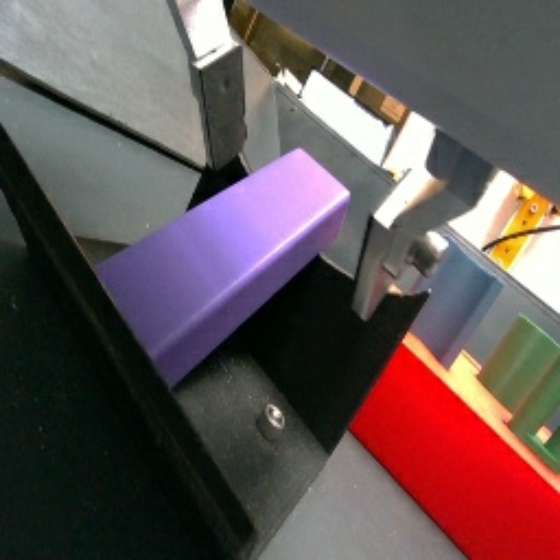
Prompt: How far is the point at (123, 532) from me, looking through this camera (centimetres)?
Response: 8 cm

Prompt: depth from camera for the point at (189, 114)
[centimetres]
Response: 41 cm

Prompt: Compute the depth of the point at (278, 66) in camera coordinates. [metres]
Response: 4.76 m

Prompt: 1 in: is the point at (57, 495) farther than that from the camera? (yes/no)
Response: Yes

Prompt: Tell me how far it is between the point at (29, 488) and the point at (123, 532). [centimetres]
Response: 2 cm

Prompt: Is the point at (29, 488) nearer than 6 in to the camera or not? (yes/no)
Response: Yes

